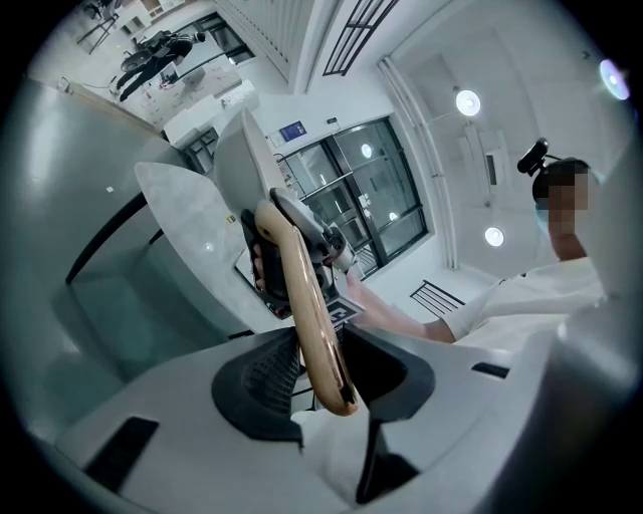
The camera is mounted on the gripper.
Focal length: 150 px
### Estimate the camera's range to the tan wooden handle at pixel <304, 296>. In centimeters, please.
Roughly 10.1 cm.

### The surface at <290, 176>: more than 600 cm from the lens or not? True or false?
false

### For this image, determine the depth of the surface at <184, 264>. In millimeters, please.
Roughly 316 mm.

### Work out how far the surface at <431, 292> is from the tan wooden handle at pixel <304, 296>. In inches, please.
The distance is about 192.7 in.

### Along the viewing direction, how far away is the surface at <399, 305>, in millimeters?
The surface at <399, 305> sits about 3986 mm away.

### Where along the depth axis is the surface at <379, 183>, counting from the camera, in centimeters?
It's 338.5 cm away.

